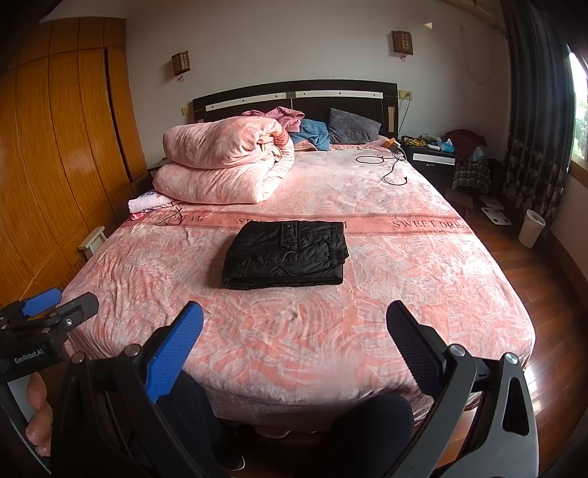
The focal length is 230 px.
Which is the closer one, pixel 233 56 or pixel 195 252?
pixel 195 252

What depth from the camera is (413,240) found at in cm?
68.4

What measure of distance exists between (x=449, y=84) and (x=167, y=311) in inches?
107.83

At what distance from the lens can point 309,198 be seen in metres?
0.973

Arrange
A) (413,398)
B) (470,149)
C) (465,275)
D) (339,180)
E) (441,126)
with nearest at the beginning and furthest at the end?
(413,398), (465,275), (339,180), (470,149), (441,126)

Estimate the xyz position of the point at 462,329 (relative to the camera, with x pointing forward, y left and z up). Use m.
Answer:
(0.399, -0.401, -0.212)

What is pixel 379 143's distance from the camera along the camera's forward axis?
159.4 centimetres

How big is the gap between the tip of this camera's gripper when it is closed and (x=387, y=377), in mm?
358

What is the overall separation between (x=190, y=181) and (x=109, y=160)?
1.642 meters

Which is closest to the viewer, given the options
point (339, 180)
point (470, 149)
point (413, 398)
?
point (413, 398)

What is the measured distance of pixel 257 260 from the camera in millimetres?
551

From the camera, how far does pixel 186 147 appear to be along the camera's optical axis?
0.934 meters

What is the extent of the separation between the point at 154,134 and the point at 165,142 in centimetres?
151.1

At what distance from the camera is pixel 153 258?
70.6 centimetres

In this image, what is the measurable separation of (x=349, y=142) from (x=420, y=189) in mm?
816

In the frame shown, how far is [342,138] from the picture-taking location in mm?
1614

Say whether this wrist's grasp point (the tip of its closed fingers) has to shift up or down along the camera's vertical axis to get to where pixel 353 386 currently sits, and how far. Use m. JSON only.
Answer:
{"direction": "down", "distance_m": 0.239}

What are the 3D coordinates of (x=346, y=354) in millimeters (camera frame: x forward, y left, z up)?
(403, -103, -227)

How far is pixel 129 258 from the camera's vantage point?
714mm

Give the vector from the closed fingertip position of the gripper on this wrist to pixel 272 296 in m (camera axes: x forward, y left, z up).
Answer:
(0.426, 0.059, -0.104)

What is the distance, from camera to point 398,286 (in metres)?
0.540

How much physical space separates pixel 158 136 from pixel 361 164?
7.277 ft

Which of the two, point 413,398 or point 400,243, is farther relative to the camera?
point 400,243

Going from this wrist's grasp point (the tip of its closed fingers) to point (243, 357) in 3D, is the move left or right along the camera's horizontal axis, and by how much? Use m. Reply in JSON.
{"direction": "left", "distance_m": 0.109}

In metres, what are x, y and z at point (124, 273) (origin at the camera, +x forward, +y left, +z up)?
(0.643, 0.627, -0.119)

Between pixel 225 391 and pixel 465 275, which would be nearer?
pixel 225 391

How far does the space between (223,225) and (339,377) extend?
677mm
